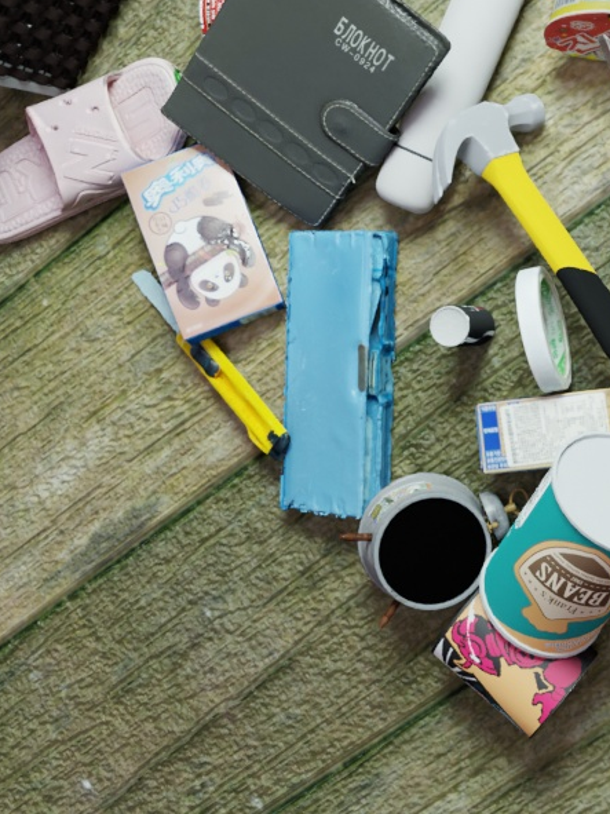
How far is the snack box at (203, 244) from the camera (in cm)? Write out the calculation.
Edge pixels: (168, 154), (234, 325)
Actual size: about 15.1 cm
Size in the image = sqrt((234 - 168)^2 + (325 - 154)^2) = 183 px
Focal length: about 1260 px
Distance = focal length * actual size / size in the image = 1260 * 15.1 / 183 = 104.0 cm
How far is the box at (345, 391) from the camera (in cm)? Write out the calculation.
Edge pixels: (343, 230), (334, 517)
Actual size: about 23.1 cm
Size in the image = sqrt((343 - 334)^2 + (517 - 230)^2) = 287 px
Distance = focal length * actual size / size in the image = 1260 * 23.1 / 287 = 101.4 cm
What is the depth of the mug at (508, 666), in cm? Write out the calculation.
Edge pixels: (460, 610), (564, 699)
Actual size: about 10.5 cm
Size in the image = sqrt((564 - 460)^2 + (699 - 610)^2) = 137 px
Distance = focal length * actual size / size in the image = 1260 * 10.5 / 137 = 96.6 cm
